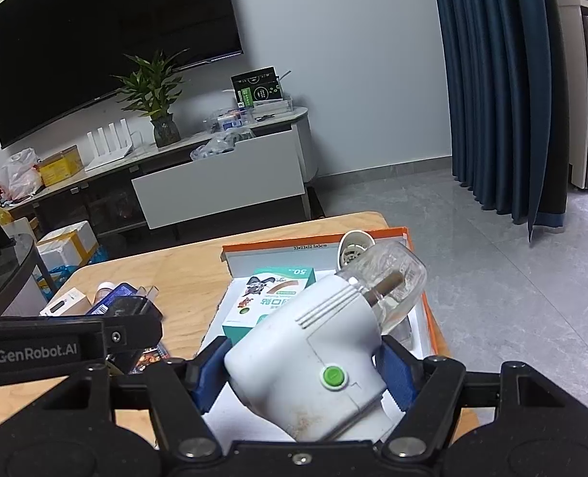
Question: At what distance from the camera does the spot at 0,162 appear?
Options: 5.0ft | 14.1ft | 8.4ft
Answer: 5.0ft

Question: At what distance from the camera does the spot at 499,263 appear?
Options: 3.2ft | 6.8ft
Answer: 3.2ft

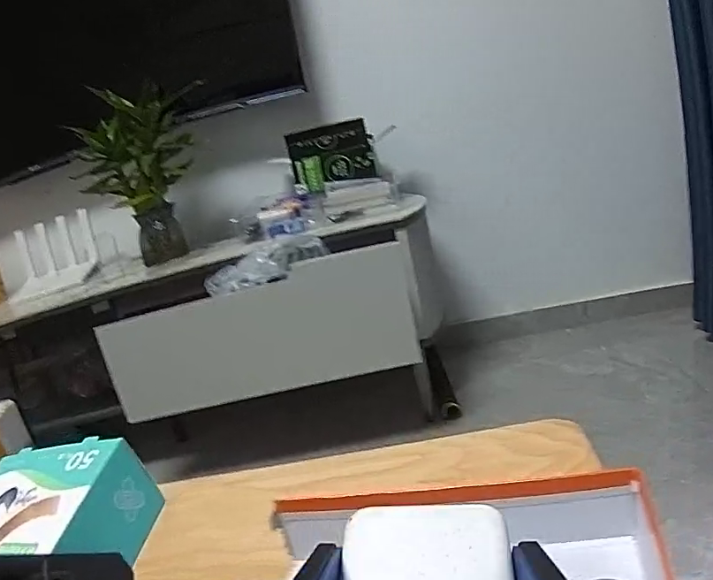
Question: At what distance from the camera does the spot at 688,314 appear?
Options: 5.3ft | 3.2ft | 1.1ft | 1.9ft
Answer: 5.3ft

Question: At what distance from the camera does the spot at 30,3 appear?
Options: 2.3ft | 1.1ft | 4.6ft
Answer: 4.6ft

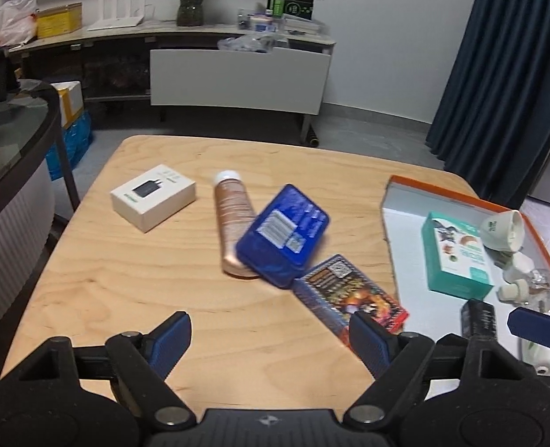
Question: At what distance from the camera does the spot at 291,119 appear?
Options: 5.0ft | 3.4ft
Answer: 5.0ft

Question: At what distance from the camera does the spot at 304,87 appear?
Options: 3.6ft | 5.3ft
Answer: 3.6ft

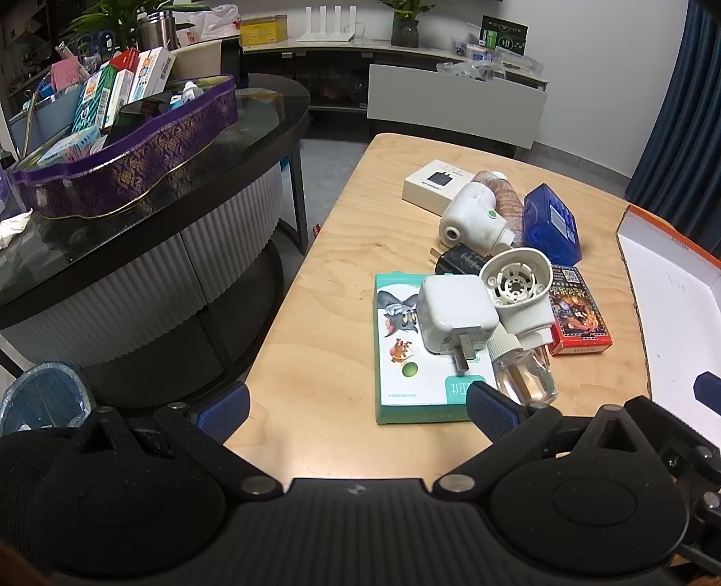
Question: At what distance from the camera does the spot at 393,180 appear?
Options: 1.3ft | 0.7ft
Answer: 1.3ft

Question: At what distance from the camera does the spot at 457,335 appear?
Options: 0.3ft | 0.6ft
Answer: 0.6ft

